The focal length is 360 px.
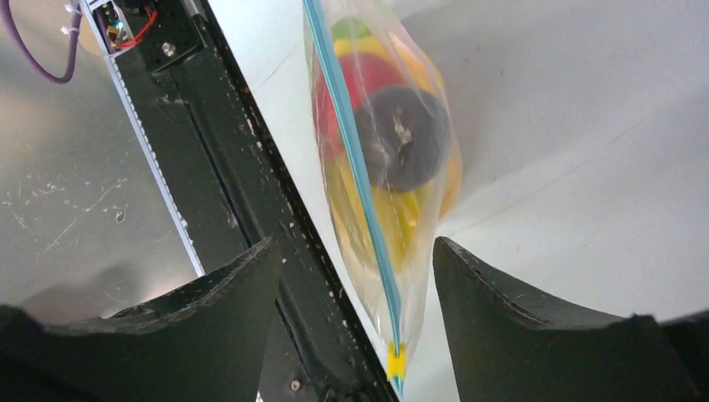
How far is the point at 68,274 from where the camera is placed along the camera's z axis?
416 mm

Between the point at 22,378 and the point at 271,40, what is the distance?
1.369 feet

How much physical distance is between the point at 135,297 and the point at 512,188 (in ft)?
1.389

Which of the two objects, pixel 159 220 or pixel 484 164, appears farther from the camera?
pixel 159 220

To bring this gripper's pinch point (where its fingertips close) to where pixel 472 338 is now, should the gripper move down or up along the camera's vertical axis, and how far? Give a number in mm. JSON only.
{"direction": "down", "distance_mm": 20}

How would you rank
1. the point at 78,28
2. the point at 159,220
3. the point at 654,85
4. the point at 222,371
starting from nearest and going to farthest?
1. the point at 222,371
2. the point at 654,85
3. the point at 159,220
4. the point at 78,28

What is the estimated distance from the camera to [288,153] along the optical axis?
1.281ft

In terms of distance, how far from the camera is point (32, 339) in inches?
1.54

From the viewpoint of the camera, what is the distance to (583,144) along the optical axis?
345 millimetres

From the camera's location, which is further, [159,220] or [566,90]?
[159,220]

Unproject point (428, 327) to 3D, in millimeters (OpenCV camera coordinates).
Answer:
(71, 125, 360)

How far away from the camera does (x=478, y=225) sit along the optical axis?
14.03 inches

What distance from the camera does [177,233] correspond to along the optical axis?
0.400 m

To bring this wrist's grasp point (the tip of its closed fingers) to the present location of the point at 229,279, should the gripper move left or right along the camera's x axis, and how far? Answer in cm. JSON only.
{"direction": "left", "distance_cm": 3.4}

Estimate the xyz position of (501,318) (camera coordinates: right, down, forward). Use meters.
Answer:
(0.031, 0.025, 0.077)

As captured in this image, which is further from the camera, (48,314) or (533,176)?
(48,314)

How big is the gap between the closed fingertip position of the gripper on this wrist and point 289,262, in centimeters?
24.7

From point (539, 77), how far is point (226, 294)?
14.66 inches

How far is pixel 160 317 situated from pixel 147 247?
0.393 meters

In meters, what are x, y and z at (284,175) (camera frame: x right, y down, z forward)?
(-0.081, -0.030, 0.402)

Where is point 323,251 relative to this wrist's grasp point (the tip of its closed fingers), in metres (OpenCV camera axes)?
(-0.036, 0.036, 0.239)

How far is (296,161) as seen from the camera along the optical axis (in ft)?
1.275

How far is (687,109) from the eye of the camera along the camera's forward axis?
33.3 cm

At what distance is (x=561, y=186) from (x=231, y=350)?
348mm

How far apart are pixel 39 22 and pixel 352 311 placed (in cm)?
51.7

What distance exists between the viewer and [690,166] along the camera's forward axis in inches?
13.01

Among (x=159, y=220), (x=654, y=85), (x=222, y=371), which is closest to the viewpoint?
(x=222, y=371)
